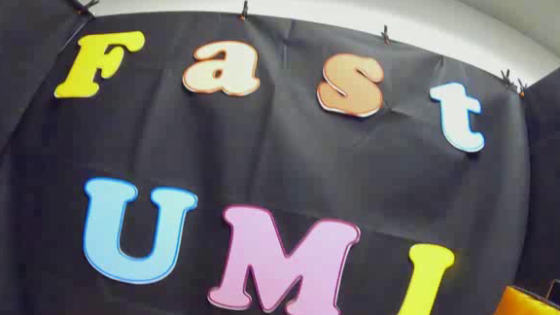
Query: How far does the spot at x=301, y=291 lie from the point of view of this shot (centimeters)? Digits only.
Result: 67.7
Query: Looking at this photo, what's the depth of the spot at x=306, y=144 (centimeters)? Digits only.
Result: 77.9
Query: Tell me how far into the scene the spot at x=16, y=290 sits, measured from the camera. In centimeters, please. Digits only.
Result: 59.1
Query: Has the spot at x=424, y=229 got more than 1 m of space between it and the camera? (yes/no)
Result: No
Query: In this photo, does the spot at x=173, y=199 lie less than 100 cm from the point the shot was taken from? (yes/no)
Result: Yes
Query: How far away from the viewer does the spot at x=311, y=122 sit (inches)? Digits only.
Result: 31.5
